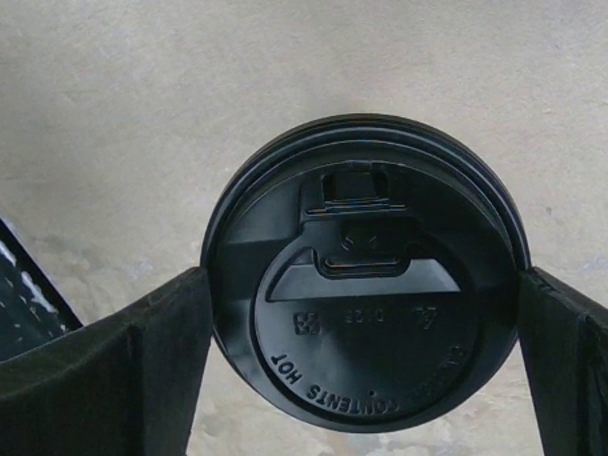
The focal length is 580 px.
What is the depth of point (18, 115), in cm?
25.5
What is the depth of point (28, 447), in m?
0.068
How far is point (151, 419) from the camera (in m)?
0.105
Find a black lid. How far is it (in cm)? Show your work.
Pixel: (366, 248)
Endpoints: (341, 116), (395, 428)
Span in the image = sqrt((395 - 341)^2 + (428 - 116)^2) = 317 px
Actual span ≈ 8.3 cm
Distance from the camera = focal length * actual span / span in the image = 580 * 8.3 / 317 = 15.2 cm
